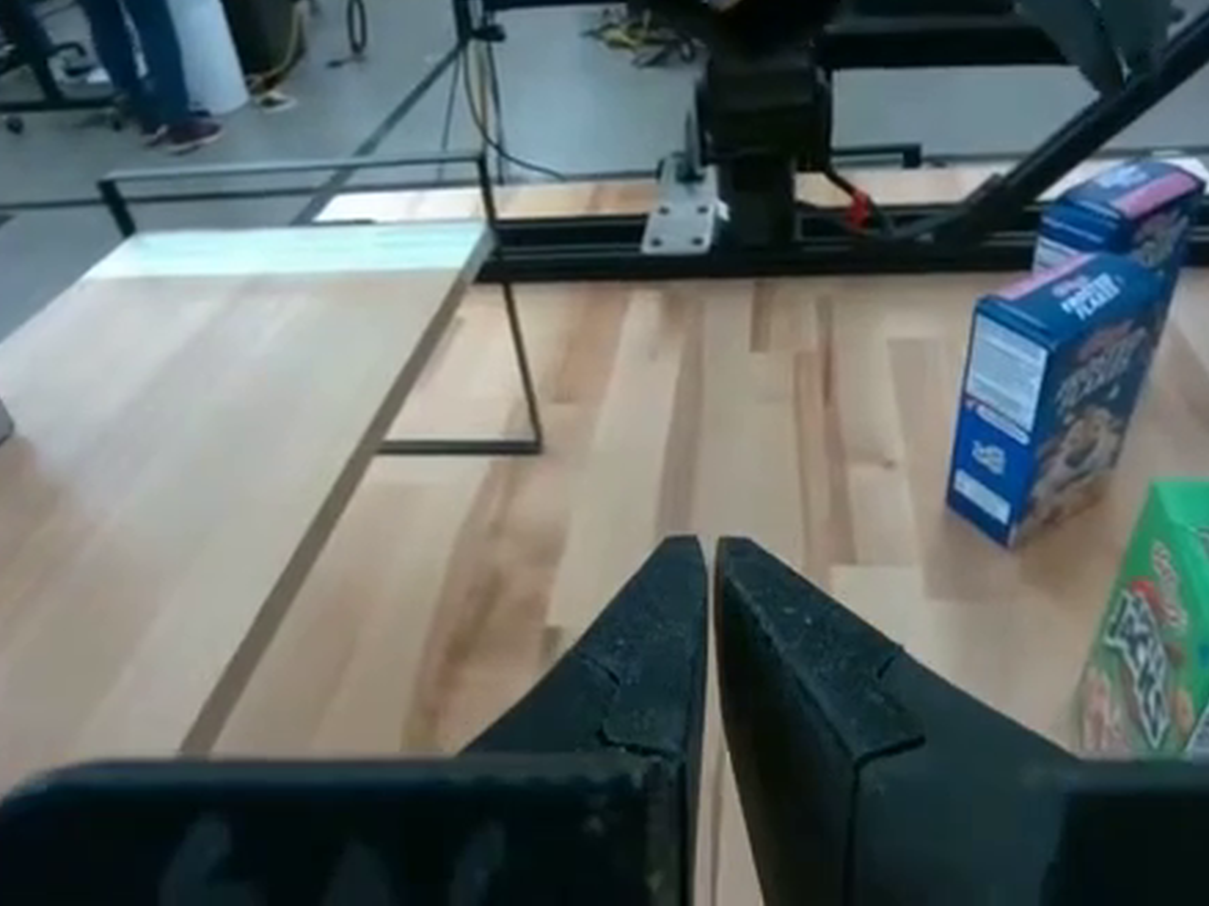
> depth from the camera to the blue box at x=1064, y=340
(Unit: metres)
~0.355 m
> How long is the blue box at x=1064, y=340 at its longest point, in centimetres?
~13.6 cm
